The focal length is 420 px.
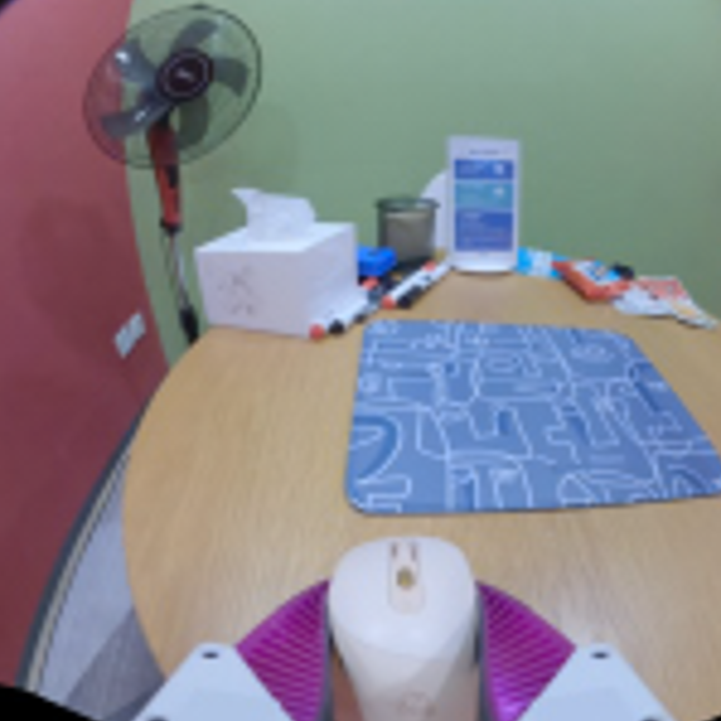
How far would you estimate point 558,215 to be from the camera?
126.0 cm

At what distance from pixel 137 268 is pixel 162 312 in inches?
8.60

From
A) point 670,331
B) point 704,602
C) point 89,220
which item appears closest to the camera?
point 704,602

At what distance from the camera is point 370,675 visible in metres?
0.104

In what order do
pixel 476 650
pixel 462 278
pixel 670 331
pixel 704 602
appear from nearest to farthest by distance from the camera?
1. pixel 476 650
2. pixel 704 602
3. pixel 670 331
4. pixel 462 278

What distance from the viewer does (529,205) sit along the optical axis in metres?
1.259

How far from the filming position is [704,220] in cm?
113.7

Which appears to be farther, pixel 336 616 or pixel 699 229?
pixel 699 229

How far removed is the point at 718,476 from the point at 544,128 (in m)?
1.254

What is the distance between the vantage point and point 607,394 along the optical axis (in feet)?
1.070

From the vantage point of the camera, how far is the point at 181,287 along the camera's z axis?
1.113m

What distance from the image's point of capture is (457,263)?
58.8cm

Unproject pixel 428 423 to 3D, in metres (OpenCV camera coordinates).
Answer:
(0.049, 0.045, 0.303)

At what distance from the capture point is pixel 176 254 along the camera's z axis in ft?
3.450

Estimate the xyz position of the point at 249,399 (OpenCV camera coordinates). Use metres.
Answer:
(-0.094, 0.030, 0.346)

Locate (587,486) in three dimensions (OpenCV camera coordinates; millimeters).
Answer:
(148, 78, 239)

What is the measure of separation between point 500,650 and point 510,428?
21.7cm

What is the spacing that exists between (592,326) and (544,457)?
260 mm

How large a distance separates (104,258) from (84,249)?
0.389 ft

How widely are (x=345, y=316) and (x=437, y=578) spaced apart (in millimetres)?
339

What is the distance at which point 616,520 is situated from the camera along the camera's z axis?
217 millimetres

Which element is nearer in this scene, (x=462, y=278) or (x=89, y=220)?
(x=462, y=278)

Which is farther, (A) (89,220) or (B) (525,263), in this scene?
(A) (89,220)
